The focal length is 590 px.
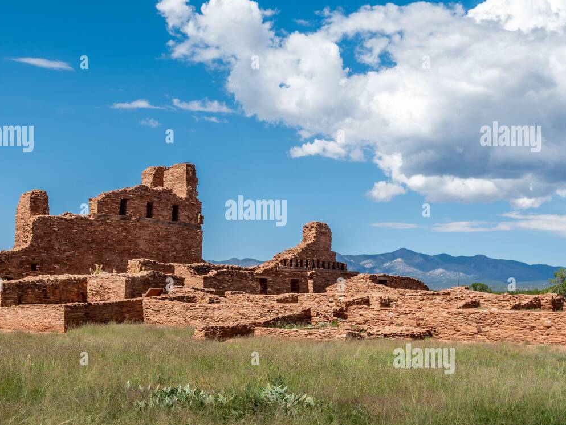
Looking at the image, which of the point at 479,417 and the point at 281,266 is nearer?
the point at 479,417

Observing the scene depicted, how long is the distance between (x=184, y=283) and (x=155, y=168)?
12629 millimetres

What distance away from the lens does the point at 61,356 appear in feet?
37.8

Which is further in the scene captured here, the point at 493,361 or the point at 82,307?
the point at 82,307

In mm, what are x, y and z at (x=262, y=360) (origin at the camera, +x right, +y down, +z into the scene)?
(-409, 2944, 11685)

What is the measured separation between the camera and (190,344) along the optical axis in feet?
46.1

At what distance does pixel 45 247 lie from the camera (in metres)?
30.4

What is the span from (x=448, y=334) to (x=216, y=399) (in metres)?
11.1

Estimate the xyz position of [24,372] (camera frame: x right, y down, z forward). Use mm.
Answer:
(-4179, 2596, 9327)

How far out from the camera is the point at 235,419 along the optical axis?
23.7 ft

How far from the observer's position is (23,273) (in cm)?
2903

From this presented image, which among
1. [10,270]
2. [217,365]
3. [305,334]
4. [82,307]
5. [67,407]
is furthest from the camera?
[10,270]

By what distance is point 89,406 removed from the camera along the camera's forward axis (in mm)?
7348

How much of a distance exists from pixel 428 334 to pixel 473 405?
971cm

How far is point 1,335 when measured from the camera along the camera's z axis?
17319mm

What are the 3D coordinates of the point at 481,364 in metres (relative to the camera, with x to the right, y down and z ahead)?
(3.93, 3.01, 11.81)

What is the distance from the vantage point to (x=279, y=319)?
18577 mm

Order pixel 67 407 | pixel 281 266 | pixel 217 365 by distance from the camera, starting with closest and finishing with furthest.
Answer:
pixel 67 407
pixel 217 365
pixel 281 266

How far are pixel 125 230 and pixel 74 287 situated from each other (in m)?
9.56

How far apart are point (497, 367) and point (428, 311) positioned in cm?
727

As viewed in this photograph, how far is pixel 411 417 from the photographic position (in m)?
7.31

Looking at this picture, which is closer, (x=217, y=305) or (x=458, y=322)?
(x=458, y=322)

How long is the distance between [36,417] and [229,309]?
1411cm
